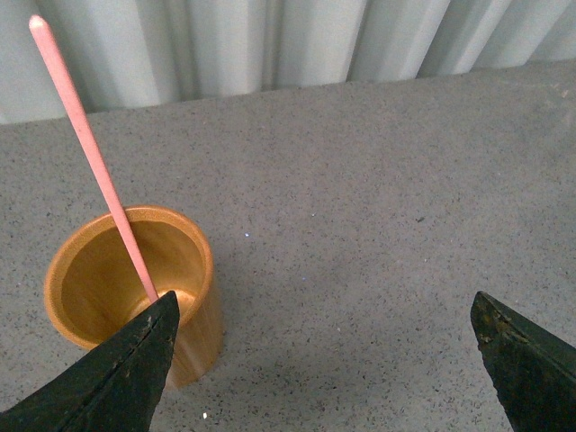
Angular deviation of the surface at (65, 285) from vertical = 14°
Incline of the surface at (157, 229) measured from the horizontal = 89°
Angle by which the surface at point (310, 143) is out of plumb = 90°
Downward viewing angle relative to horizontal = 55°
